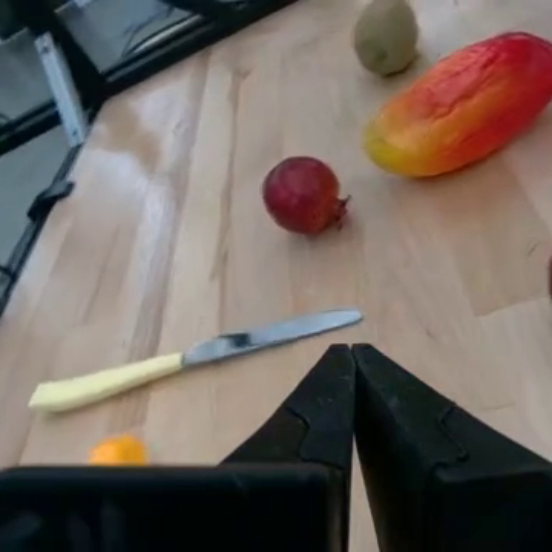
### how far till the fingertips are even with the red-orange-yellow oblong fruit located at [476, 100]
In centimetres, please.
19.4 centimetres

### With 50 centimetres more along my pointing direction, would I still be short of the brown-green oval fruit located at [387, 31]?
no

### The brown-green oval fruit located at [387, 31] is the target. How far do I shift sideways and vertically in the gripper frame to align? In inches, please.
right: 2.2 inches, then up: 4.0 inches

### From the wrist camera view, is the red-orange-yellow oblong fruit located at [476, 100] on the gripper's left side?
no

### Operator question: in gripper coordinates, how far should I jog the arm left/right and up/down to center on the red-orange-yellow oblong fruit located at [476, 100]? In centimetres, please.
right: 8.7 centimetres, then up: 5.1 centimetres

